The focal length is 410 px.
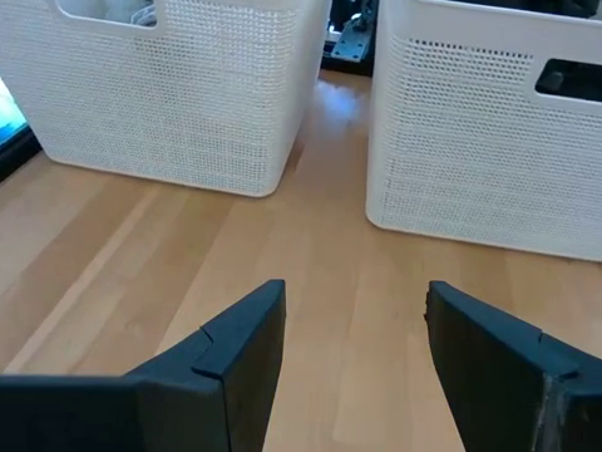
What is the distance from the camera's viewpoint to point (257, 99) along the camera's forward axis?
0.34 meters

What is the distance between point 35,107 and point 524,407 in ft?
1.53

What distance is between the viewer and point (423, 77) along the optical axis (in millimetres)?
287

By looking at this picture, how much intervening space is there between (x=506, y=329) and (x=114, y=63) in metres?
0.36

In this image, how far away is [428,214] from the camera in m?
0.38

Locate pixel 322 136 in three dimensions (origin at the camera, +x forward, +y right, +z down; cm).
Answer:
(53.0, 2.9, -11.7)

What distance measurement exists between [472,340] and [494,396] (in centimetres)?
1.1

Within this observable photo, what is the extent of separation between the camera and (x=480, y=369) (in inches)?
2.92

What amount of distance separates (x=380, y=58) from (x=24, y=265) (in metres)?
0.34

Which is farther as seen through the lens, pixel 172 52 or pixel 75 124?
pixel 75 124

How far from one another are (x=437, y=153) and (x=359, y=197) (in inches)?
5.03

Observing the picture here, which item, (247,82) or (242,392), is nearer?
(242,392)

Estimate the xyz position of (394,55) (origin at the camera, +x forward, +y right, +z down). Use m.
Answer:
(0.283, 0.065, -0.119)

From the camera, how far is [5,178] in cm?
42.5

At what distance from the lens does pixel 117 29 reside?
0.32 metres

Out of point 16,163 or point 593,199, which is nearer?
point 593,199

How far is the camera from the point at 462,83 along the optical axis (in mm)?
286

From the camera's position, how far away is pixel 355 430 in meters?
0.27

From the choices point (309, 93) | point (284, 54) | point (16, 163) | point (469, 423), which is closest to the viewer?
point (469, 423)

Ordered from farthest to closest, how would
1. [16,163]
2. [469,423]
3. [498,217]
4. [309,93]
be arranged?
1. [309,93]
2. [16,163]
3. [498,217]
4. [469,423]

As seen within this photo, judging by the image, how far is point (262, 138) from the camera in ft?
1.23

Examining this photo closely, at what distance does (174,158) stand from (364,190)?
0.672 feet

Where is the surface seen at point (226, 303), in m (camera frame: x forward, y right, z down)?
(0.336, -0.062, 0.064)
